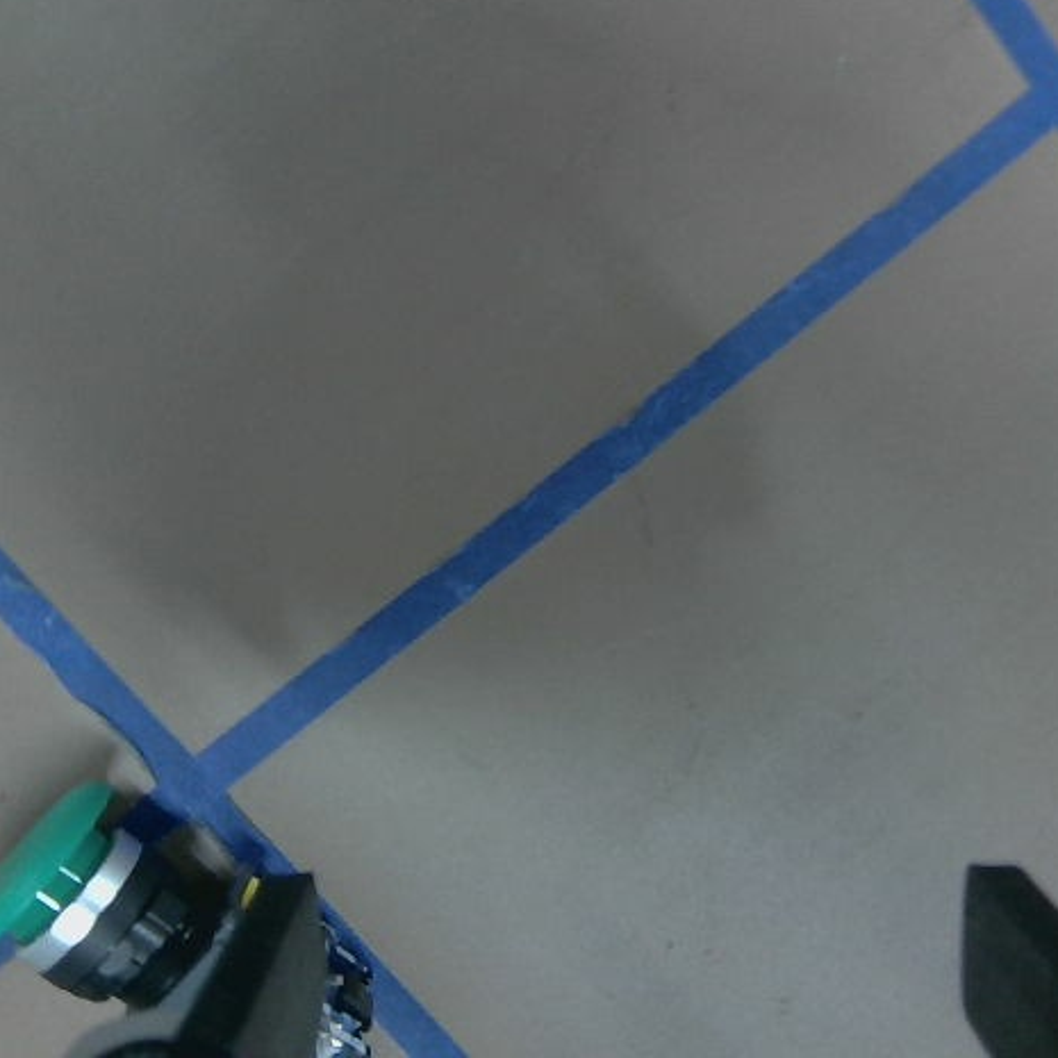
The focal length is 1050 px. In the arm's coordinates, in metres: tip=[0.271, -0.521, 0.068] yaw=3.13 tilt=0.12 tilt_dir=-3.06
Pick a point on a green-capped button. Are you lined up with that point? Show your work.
Green-capped button: at (39, 877)
Where the gripper would land: (567, 740)
Error right in the picture ≈ -0.101 m
Error up in the picture ≈ -0.010 m
Picture right, in the arm's axes = (cos(yaw), sin(yaw)) = (cos(3.13), sin(3.13)) = (-1.000, 0.012)
Picture up, in the arm's axes = (-sin(yaw), cos(yaw)) = (-0.012, -1.000)
Move = error right × picture right + error up × picture up = -0.101 × (-1.000, 0.012) + (-0.010) × (-0.012, -1.000) = (0.101, 0.009) m
Goal = tip + move = (0.271, -0.521) + (0.101, 0.009) = (0.372, -0.512) m
Distance to move = √(0.101² + 0.009²) = 0.101 m
Lined up (within 0.02 m)? 0.101 ≥ 0.02, so no
